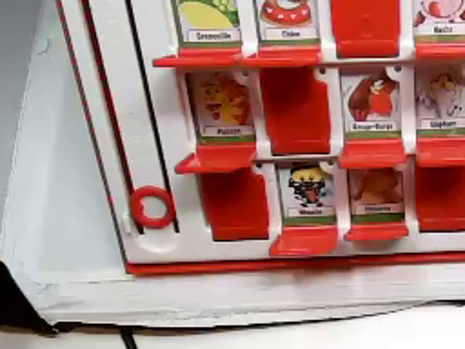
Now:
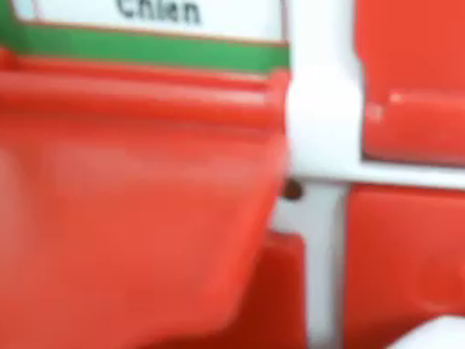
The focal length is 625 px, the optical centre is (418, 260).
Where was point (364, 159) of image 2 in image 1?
[338, 59]
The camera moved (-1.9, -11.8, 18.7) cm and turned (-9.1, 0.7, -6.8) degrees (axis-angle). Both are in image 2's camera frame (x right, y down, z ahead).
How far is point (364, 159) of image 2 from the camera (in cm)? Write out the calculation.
Match in image 1: (338, 59)
Lens distortion: small
With the camera's turn undone = (338, 59) rotated by (9.1, -0.7, 6.8) degrees = (357, -67)
Parallax in y = -67 - 159 = -226 px
Pixels from centre = -67 - 260 = -327 px
Depth = (focal length * move down - pixels from centre * move ahead) / parallax = (625 * (-11.8) - (-327) * 18.7) / (-226) = (-7375 - (-6114.9)) / (-226) = -1260.1 / (-226) = 5.6 cm
